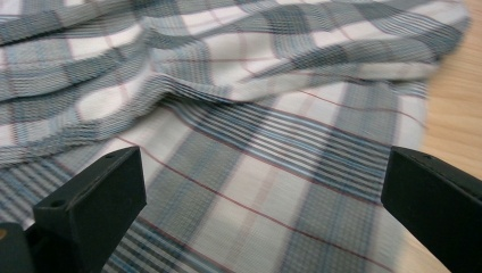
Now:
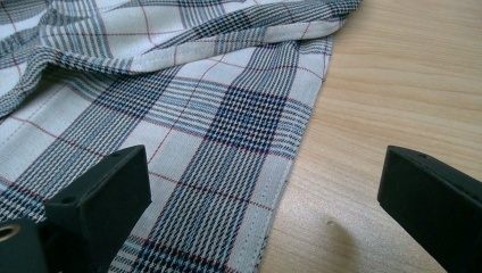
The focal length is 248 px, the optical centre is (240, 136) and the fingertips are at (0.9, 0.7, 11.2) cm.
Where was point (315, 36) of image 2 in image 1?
[412, 78]
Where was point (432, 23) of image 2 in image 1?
out of view
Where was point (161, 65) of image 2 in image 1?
[258, 95]
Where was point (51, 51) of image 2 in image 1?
[169, 80]
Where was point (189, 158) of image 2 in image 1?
[300, 203]
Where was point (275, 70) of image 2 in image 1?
[374, 112]
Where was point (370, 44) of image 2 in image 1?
[464, 89]
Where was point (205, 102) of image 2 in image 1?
[306, 141]
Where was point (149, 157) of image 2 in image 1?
[259, 197]
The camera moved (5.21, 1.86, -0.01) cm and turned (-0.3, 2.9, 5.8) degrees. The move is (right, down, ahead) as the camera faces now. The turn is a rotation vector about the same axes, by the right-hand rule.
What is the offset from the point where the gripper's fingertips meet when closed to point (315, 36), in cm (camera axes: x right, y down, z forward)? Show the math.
In image 1: (412, 78)
Lens distortion: small
Without the rotation = (412, 78) rotated by (0.3, -2.9, -5.8) degrees = (388, 63)
Shift in x = 388 - 315 = 73 px
Pixels from centre = 388 - 240 = 148 px
Depth = (focal length * move right - pixels from centre * move ahead) / shift = (248 * 5.21 - 148 * (-0.01)) / 73 = (1292.08 - (-1.48)) / 73 = 1293.56 / 73 = 17.7 cm
Right of the camera = (x - centre x) * depth / focal length = (315 - 240) * 17.7 / 248 = 5.4 cm
Down from the camera = (y - centre y) * depth / focal length = (36 - 136) * 17.7 / 248 = -7.1 cm
Offset = (right, down, depth) - fingertips = (5.4, -7.1, 17.7) - (0.9, 0.7, 11.2) = (4.5, -7.8, 6.5) cm
Between the fingers? no
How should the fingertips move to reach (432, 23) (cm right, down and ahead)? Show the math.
In image 1: out of view, so can't triangulate
Estimated depth ≈ 20.9 cm
Right of the camera ≈ 16.4 cm
Down from the camera ≈ -9.6 cm
Offset = (right, down, depth) - fingertips = (16.4, -9.6, 20.9) - (0.9, 0.7, 11.2) = (15.5, -10.3, 9.7) cm
Between the fingers? no
